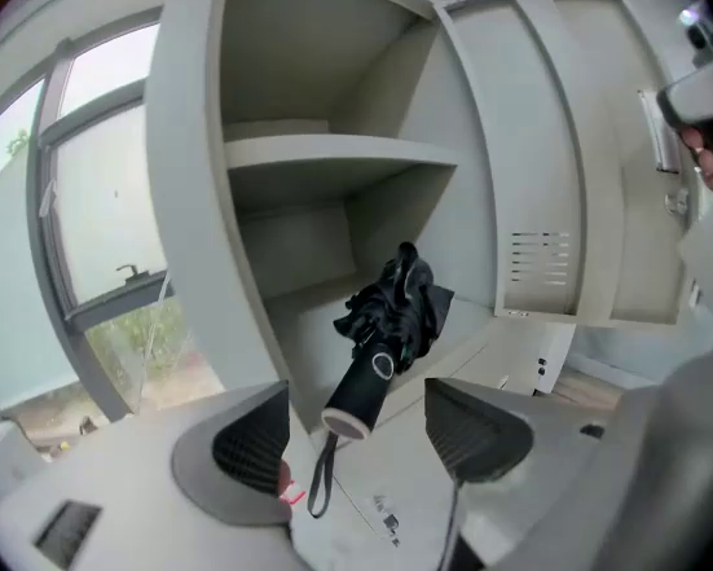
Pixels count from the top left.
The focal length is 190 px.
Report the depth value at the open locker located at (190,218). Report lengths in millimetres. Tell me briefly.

The open locker located at (190,218) has a depth from the camera of 62 millimetres.

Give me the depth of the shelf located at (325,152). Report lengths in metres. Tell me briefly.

Along the camera's viewing axis, the shelf located at (325,152) is 0.143 metres out.

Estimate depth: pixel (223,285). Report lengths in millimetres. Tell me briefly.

In camera coordinates, pixel (223,285) has a depth of 73 millimetres.

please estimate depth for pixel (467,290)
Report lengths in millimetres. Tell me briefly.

Relative to the camera, pixel (467,290) sits at a depth of 256 millimetres.

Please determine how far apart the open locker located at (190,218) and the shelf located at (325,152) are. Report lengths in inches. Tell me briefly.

Straight-line distance, the open locker located at (190,218) to the shelf located at (325,152): 4.9 inches.

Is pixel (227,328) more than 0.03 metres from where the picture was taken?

yep

